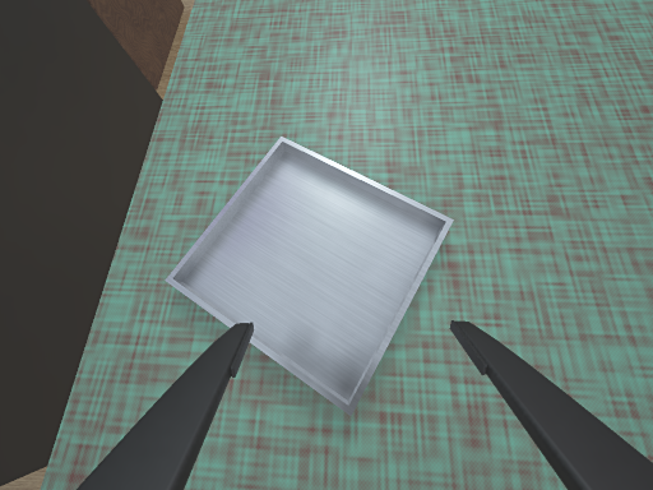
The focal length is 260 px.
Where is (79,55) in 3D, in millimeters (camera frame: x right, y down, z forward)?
(-492, -377, 525)

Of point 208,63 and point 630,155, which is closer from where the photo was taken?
point 630,155

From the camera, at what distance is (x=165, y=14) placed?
1184 mm

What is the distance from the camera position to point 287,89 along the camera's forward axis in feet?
0.865

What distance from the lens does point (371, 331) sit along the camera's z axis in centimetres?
18.1

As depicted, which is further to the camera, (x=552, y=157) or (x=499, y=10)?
(x=499, y=10)

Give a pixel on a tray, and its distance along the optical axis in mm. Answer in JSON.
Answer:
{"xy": [314, 267], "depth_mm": 199}

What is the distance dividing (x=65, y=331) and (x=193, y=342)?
525mm

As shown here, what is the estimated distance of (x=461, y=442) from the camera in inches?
6.29

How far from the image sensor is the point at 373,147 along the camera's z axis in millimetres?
234

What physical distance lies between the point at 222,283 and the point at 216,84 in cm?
21.1

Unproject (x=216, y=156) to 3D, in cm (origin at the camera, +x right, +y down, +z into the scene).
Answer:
(-10.2, -8.2, 24.3)

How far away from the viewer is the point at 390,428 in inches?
6.48

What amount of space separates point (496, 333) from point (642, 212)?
15.1cm

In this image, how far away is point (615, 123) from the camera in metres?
0.226

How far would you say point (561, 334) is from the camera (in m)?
0.175

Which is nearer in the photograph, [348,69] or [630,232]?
[630,232]

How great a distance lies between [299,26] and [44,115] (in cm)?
49.9
